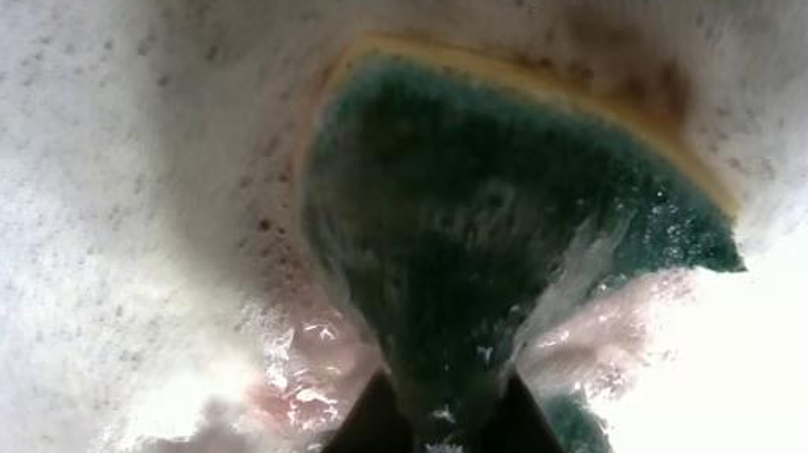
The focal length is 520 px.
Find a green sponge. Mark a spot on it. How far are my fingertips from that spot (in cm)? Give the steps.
Where the fingertips would meet: pixel (440, 371), depth ≈ 9.5 cm
Green sponge: pixel (468, 159), depth ≈ 6.9 cm
Forward = object depth - fingertip depth = 6.9 - 9.5 = -2.6 cm
Right of the fingertips ≈ 0.4 cm
Down from the fingertips ≈ -3.8 cm
Total distance = sqrt(forward^2 + right^2 + down^2) = sqrt((-2.6)^2 + 0.4^2 + (-3.8)^2) = 4.6 cm
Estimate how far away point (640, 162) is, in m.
0.075
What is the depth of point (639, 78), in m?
0.074
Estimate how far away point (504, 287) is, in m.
0.072
